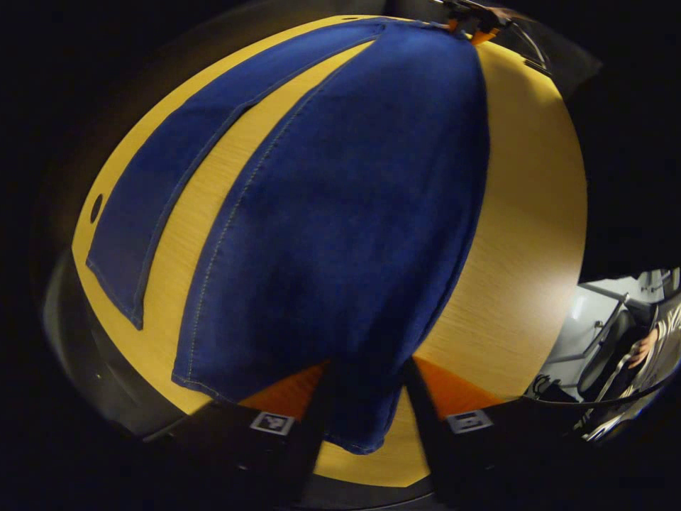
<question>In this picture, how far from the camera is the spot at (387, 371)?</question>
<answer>11.3 centimeters</answer>
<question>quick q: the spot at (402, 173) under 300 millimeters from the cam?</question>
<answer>Yes</answer>
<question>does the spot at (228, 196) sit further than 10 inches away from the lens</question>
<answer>No</answer>
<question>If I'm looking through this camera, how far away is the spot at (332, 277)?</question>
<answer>12.4 centimeters</answer>
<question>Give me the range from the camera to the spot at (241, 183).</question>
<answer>13.8 centimeters</answer>
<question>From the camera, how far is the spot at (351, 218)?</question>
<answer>12.7 centimeters</answer>
